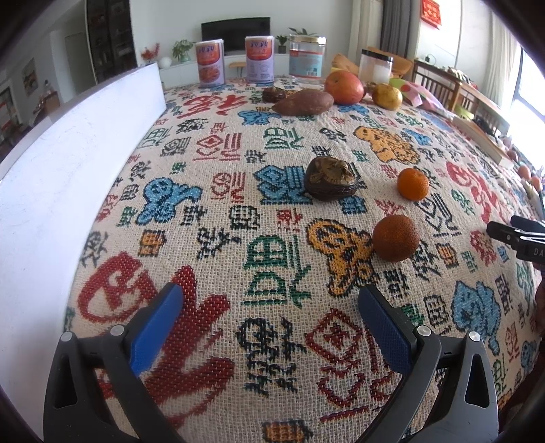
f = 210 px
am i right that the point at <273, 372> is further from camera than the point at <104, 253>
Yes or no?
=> No
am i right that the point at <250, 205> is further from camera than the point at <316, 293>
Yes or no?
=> Yes
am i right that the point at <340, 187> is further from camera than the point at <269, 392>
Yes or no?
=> Yes
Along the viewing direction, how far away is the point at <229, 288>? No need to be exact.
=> 12 centimetres
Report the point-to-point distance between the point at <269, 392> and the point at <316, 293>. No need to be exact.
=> 6 centimetres
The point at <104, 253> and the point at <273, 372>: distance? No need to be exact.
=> 15 centimetres
